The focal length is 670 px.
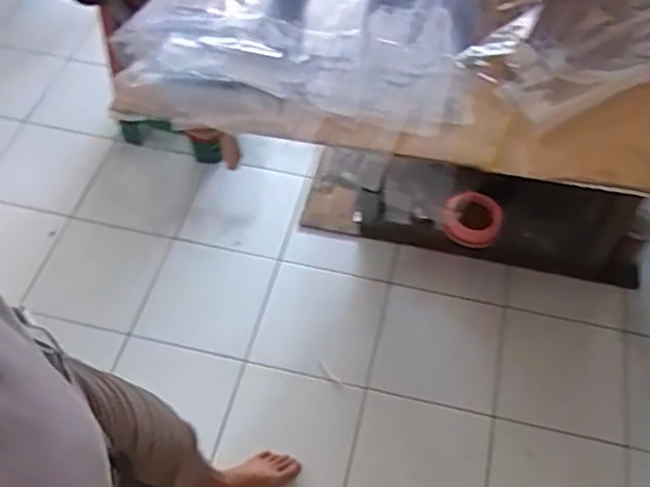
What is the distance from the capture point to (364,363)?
5.707 ft

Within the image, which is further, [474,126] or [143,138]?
[143,138]

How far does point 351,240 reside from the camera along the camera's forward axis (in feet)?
6.11

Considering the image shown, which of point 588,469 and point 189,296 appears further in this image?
point 189,296

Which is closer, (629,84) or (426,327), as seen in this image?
(629,84)

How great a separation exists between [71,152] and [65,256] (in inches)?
14.12

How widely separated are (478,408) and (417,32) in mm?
1030

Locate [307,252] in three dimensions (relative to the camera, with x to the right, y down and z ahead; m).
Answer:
(-0.048, 0.025, 1.844)

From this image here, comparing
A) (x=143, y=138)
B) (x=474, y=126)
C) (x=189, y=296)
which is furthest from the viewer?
(x=143, y=138)

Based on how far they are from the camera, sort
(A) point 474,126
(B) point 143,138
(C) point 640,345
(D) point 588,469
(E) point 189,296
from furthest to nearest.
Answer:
(B) point 143,138 > (E) point 189,296 > (C) point 640,345 > (D) point 588,469 > (A) point 474,126

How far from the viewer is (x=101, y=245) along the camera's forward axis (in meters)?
1.93

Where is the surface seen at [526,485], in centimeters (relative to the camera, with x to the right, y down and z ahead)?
(45.3, 54.4, 148.4)

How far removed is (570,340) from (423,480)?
53.8cm

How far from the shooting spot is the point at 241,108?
33.85 inches

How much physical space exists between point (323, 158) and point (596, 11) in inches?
40.16

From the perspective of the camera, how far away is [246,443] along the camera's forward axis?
1550mm

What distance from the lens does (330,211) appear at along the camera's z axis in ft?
6.28

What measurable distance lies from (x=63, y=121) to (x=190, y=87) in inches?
69.94

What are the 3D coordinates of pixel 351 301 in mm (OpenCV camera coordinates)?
(72, 158, 1792)

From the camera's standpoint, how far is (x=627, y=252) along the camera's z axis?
5.654 feet

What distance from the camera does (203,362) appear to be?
5.461 ft

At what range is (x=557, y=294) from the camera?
5.800 ft

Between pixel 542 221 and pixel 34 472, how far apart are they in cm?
158.8
